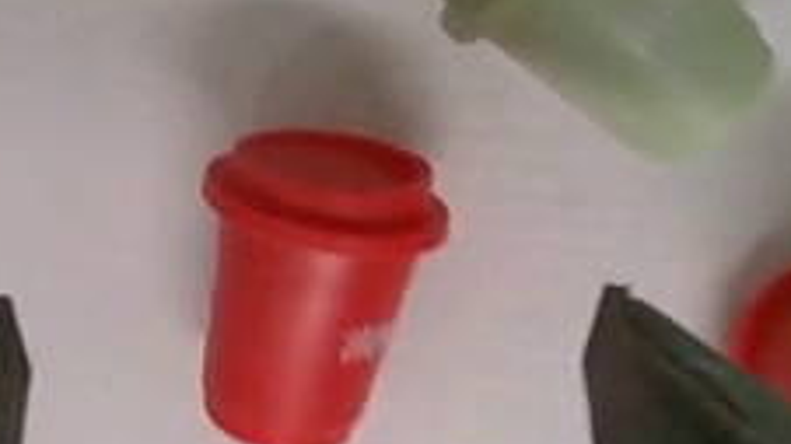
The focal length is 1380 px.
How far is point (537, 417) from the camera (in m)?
0.220
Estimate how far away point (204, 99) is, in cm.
22.1
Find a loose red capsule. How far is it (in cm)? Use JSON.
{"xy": [316, 291], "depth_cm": 19.3}
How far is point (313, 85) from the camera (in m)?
0.218
